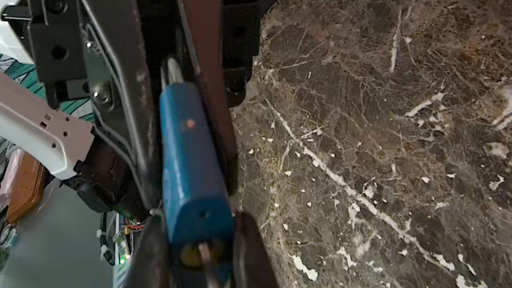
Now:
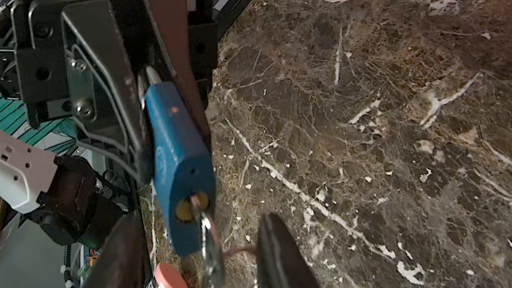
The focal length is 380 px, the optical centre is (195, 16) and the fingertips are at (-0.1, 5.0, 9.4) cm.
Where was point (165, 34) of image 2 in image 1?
[192, 18]
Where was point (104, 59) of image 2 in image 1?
[116, 47]
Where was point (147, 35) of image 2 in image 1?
[174, 16]
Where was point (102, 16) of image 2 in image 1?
out of view
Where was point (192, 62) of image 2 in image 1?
[226, 49]
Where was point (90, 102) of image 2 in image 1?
[108, 89]
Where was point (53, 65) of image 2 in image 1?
[70, 43]
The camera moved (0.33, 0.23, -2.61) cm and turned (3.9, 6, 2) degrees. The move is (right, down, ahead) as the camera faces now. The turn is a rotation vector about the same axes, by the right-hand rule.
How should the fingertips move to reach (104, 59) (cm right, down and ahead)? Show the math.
Match in image 1: (116, 47)
Lens distortion: small, but non-square pixels can throw off triangulation
Estimated depth ≈ 14.7 cm
Right of the camera ≈ -3.5 cm
Down from the camera ≈ 1.5 cm
Offset = (right, down, depth) − fingertips = (-3.5, 1.5, 14.7) − (-0.1, 5.0, 9.4) = (-3.4, -3.5, 5.3) cm
If I closed now, would that point be between the fingertips? no
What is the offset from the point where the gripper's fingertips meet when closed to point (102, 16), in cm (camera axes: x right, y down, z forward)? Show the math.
Match in image 1: out of view, so can't triangulate
Estimated depth ≈ 16.4 cm
Right of the camera = (x − centre x) × depth / focal length = (102 − 195) × 16.4 / 380 = -4.0 cm
Down from the camera = (y − centre y) × depth / focal length = (16 − 16) × 16.4 / 380 = 0.0 cm
Offset = (right, down, depth) − fingertips = (-4.0, 0.0, 16.4) − (-0.1, 5.0, 9.4) = (-3.9, -5.0, 7.0) cm
If I closed now, would that point be between the fingertips? no
